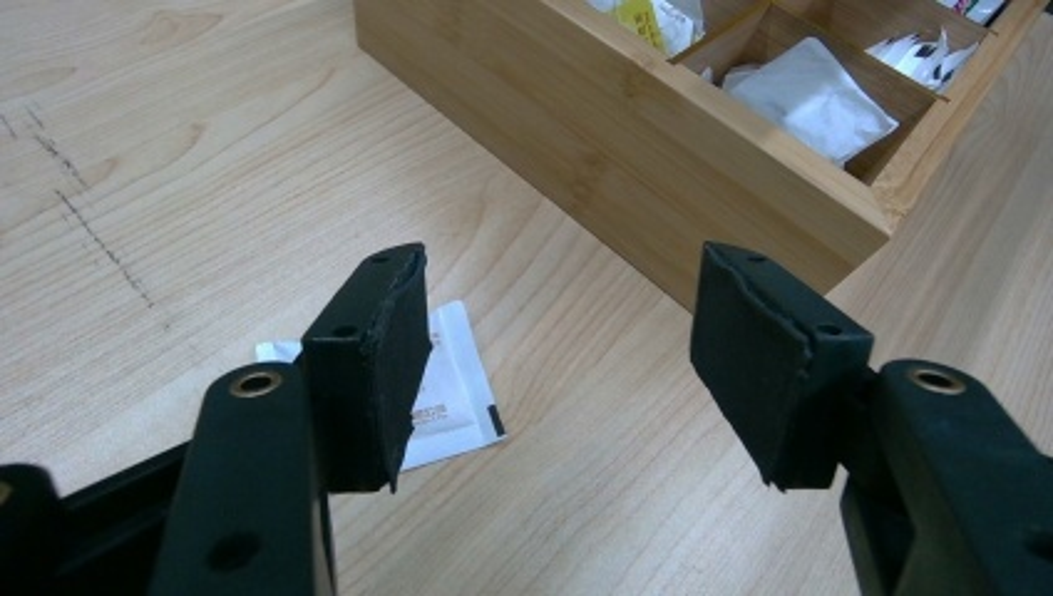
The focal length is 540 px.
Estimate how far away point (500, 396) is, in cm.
17.8
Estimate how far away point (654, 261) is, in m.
0.20
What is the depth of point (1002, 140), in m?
0.31
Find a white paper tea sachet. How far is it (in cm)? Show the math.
Location: (803, 93)
Edges: (769, 62), (857, 153)
Size in pixels = sqrt((857 - 769)^2 + (153 - 62)^2) = 127 px
Actual size ≈ 4.1 cm
Depth = focal length * actual size / size in pixels = 540 * 4.1 / 127 = 17.4 cm
